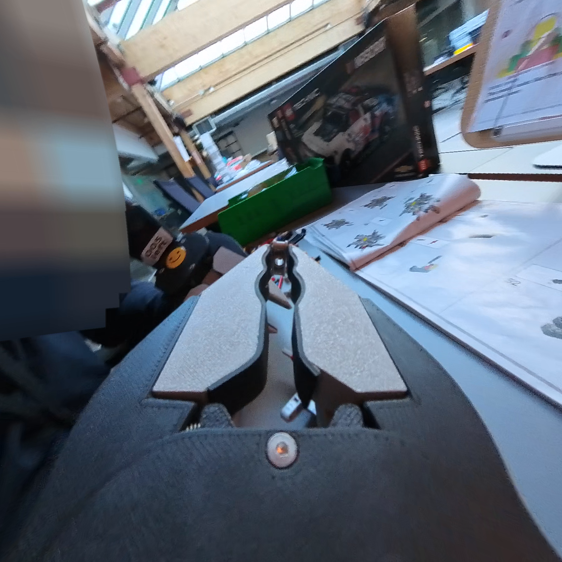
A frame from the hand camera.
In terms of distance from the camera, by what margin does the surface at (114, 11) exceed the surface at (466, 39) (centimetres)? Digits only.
76.6

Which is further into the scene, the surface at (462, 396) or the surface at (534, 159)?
surface at (534, 159)

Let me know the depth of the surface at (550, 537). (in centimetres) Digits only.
10.8

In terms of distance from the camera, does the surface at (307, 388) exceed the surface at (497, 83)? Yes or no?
no

